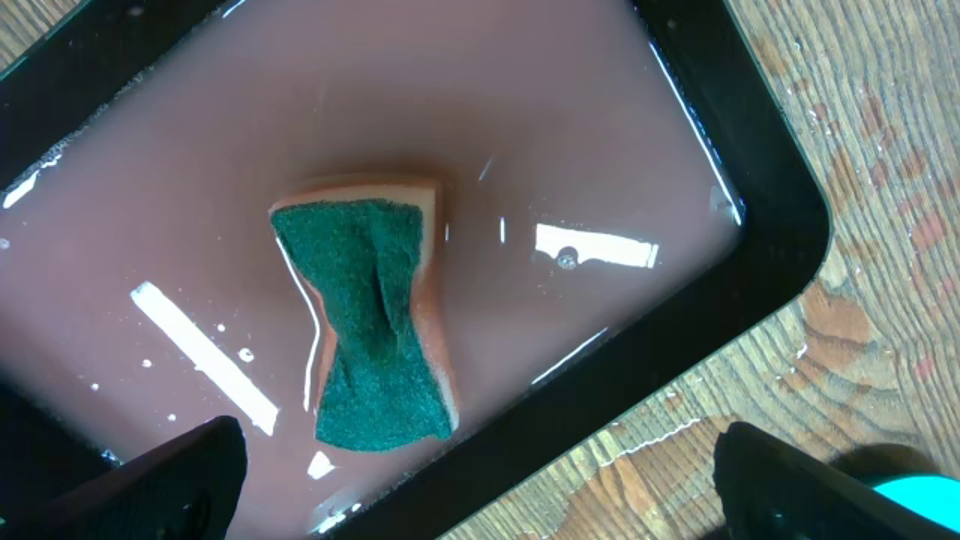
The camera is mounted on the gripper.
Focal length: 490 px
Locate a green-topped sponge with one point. column 372, row 323
